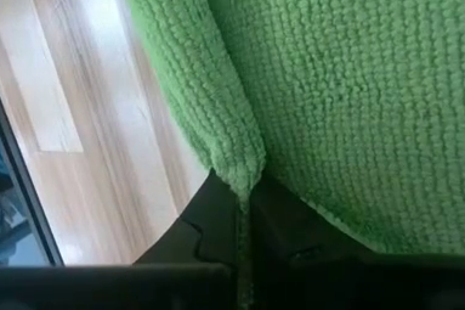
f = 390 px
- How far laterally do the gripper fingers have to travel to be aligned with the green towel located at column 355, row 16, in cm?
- right by 2.3 centimeters
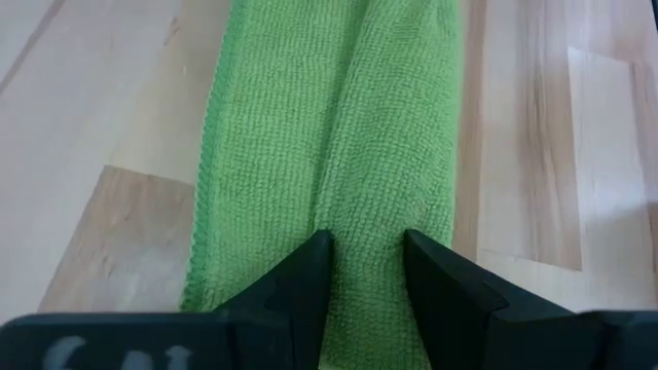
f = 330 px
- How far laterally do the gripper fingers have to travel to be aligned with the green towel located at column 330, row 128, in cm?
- left by 1.1 centimeters
